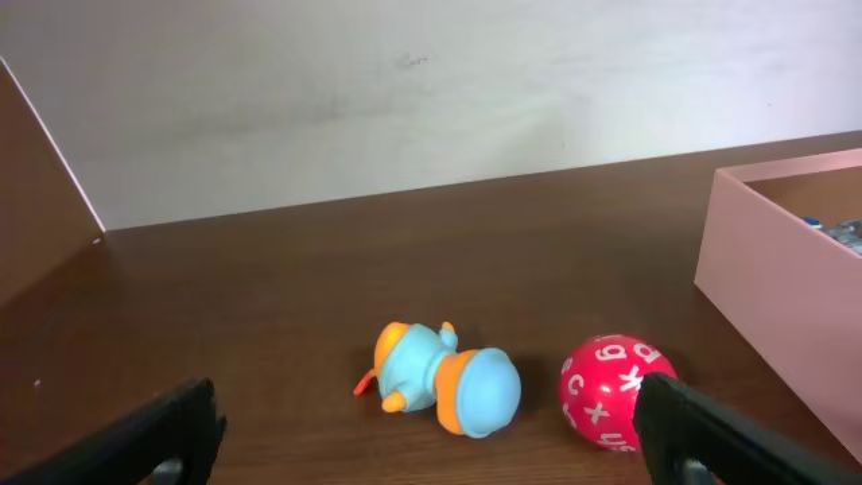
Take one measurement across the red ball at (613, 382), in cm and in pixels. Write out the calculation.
True size ≈ 6.1 cm
Edges: (586, 436), (635, 339)
Apparent size = √((635 − 586)² + (436 − 339)²) = 109 px
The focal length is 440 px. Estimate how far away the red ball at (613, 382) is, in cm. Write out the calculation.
Depth = focal length × true size / apparent size = 440 × 6.1 / 109 = 24.6 cm
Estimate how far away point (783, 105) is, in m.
0.562
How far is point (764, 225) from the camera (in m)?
0.268
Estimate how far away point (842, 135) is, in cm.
57.1
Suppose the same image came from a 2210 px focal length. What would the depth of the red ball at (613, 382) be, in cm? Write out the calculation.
Depth = focal length × true size / apparent size = 2210 × 6.1 / 109 = 123.7 cm
